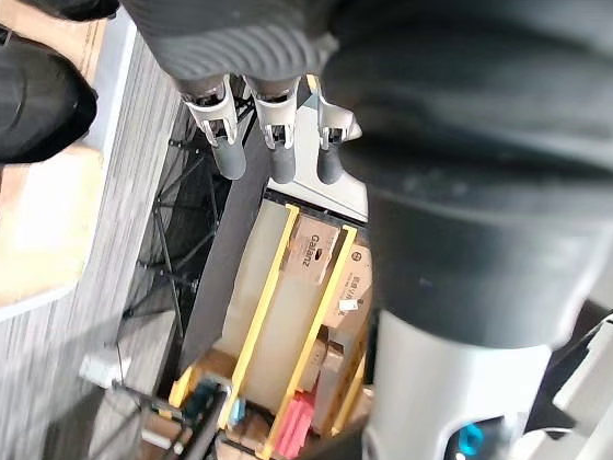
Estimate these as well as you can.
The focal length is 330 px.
From where this photo was taken, how far away is the point at (540, 219)?
A: 0.077 m
B: 0.046 m
Answer: B
With the point at (472, 252) as zero, what's the depth of the point at (282, 42)?
A: 0.055 m
B: 0.030 m
Answer: B
Given 0.09 m, is the point at (442, 124) nearer the camera than that?
A: Yes
B: No
Answer: A
which of the point at (541, 174) and the point at (6, 239) does the camera see from farther away
A: the point at (6, 239)
B: the point at (541, 174)
Answer: A
How far from the camera would you say the point at (390, 73) is?
A: 0.050 m
B: 0.078 m
Answer: A
